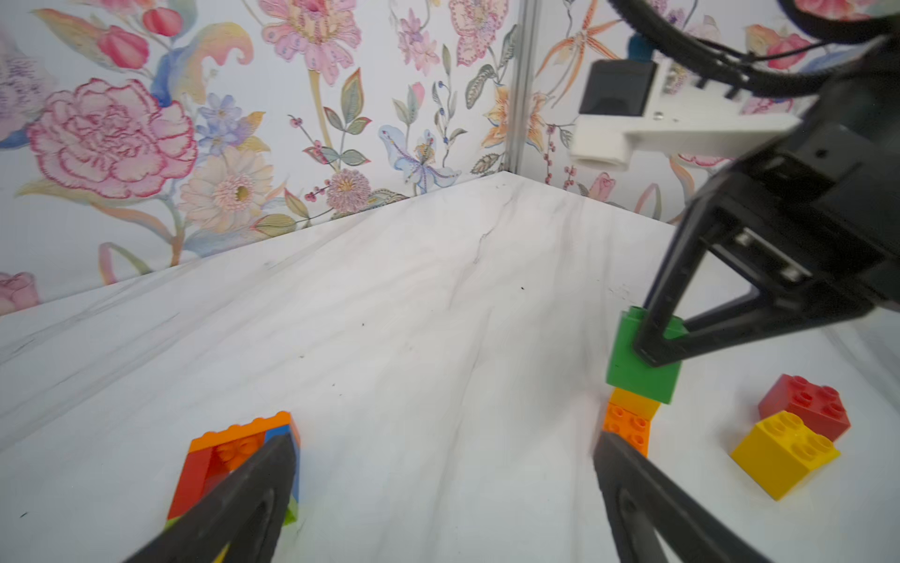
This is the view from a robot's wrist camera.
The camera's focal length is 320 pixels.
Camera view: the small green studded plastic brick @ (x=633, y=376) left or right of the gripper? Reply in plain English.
In this image, the small green studded plastic brick @ (x=633, y=376) sits on the gripper's right.
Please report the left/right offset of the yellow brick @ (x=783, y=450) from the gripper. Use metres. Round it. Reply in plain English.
The lateral move that lines the hand up with the yellow brick @ (x=783, y=450) is 0.22 metres right.
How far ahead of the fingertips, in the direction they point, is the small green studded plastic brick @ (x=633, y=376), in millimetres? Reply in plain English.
The remaining forward travel before the fingers are even with the small green studded plastic brick @ (x=633, y=376) is 66 millimetres.
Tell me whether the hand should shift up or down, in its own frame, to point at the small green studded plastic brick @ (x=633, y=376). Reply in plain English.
For pointing at the small green studded plastic brick @ (x=633, y=376), the required vertical shift in the gripper's frame is down.
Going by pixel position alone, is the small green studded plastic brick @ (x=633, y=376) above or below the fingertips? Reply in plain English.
The small green studded plastic brick @ (x=633, y=376) appears above the fingertips in the camera image.
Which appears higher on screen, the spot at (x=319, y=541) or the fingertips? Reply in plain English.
In the photo, the fingertips appear higher than the spot at (x=319, y=541).
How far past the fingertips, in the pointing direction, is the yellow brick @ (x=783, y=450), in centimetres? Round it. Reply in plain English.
Along where the gripper points, the separation between its tips and the yellow brick @ (x=783, y=450) is 7 centimetres.
